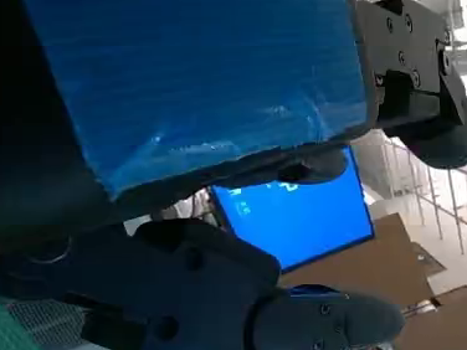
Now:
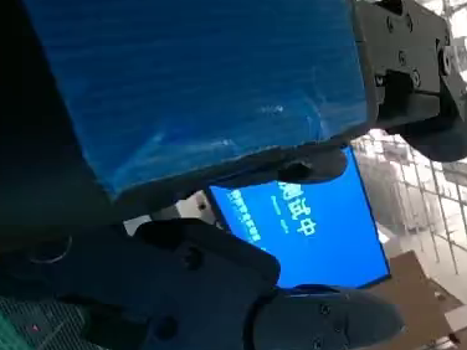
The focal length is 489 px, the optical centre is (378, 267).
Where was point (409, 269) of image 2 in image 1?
[393, 233]
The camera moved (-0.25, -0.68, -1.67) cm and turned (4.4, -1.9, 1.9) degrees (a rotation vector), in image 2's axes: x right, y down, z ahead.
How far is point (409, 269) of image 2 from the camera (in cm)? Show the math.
In image 1: (393, 233)
Lens distortion: small
With the camera's turn undone = (393, 233) rotated by (-4.4, 1.9, -1.9) degrees = (409, 270)
Parallax in y = 270 − 269 = 1 px, too small to triangulate
Depth ≈ 291.4 cm
